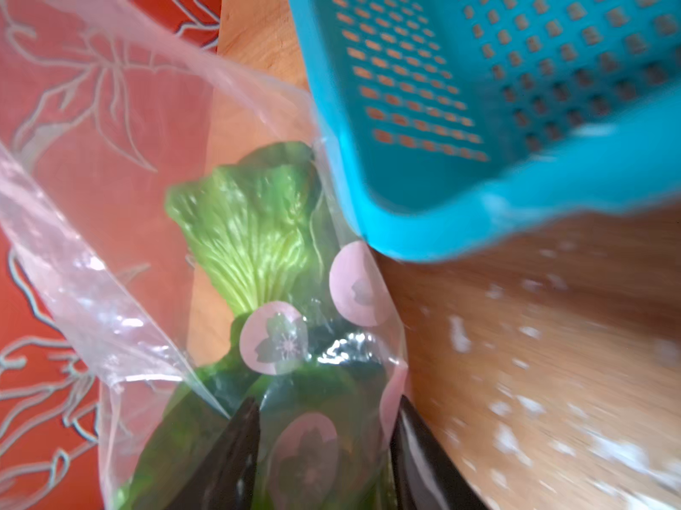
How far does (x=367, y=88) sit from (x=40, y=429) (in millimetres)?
684

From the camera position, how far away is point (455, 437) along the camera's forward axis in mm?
181

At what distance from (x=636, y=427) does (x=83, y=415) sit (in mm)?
703

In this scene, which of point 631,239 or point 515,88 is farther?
point 515,88

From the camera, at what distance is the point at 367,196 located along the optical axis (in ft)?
0.32

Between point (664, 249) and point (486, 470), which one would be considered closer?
point (664, 249)

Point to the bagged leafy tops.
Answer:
(253,238)

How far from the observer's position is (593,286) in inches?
5.46

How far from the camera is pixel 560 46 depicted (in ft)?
0.49

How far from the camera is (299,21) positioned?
0.12 m

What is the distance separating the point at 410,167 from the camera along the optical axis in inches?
4.66

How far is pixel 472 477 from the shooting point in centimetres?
17.4

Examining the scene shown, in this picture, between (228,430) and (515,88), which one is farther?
(515,88)

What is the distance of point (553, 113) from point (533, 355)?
116 mm

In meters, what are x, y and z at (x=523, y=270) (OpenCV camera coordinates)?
(0.097, 0.007, 0.158)

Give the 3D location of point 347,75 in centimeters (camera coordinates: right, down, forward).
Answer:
(0.3, -6.9, 11.6)

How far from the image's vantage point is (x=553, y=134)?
14.9 cm

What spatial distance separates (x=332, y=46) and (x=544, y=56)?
0.381ft
